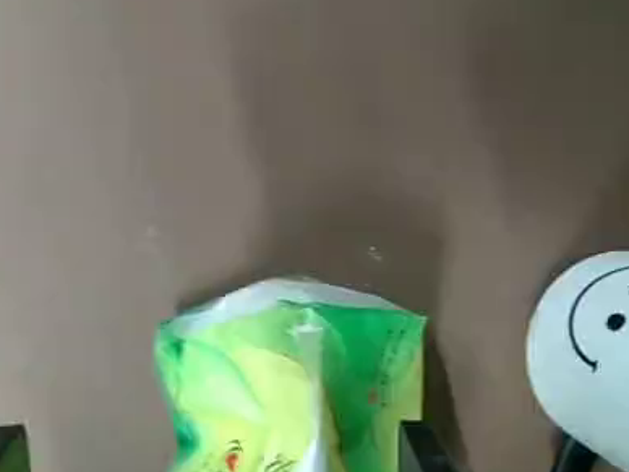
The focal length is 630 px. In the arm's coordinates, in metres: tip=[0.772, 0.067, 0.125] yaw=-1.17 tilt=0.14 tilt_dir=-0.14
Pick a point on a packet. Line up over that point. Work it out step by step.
Packet: pixel (292, 433)
Where the gripper would land: (217, 368)
Error right in the picture ≈ 0.023 m
Error up in the picture ≈ -0.016 m
Picture right, in the arm's axes = (cos(yaw), sin(yaw)) = (cos(-1.17), sin(-1.17)) = (0.390, -0.921)
Picture up, in the arm's axes = (-sin(yaw), cos(yaw)) = (0.921, 0.390)
Move = error right × picture right + error up × picture up = 0.023 × (0.390, -0.921) + (-0.016) × (0.921, 0.390) = (-0.006, -0.027) m
Goal = tip + move = (0.772, 0.067) + (-0.006, -0.027) = (0.766, 0.040) m
Length of the move = √((-0.006)² + (-0.027)²) = 0.028 m
Lined up to begin with (within 0.02 m)? 0.028 ≥ 0.02, so no
